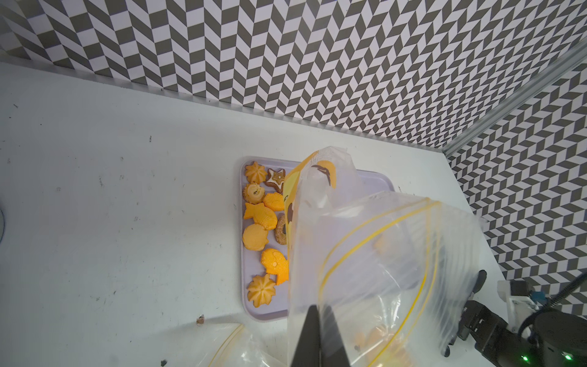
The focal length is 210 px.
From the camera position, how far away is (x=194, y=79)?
41.8 cm

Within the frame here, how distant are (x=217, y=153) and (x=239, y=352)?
312mm

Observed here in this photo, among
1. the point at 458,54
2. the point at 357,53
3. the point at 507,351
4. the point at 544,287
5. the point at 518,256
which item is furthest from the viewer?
the point at 518,256

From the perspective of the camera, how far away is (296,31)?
0.383 metres

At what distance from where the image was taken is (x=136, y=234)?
0.292 metres

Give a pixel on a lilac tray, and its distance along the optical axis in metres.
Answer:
(243, 286), 0.315 metres

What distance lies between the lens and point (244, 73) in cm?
42.9

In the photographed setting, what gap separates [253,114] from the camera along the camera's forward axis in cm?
48.4

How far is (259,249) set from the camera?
0.347 m

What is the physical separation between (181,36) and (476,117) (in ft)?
2.806

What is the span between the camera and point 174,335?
26.2cm

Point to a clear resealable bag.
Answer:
(381, 254)

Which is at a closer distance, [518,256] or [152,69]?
[152,69]

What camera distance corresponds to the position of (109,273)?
0.263 metres

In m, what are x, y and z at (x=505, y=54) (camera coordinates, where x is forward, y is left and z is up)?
(0.502, -0.479, 0.325)

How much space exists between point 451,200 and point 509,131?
0.884 ft

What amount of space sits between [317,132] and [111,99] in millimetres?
426

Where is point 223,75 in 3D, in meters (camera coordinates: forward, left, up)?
(0.424, 0.176, 0.231)

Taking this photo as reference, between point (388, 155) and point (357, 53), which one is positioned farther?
point (388, 155)
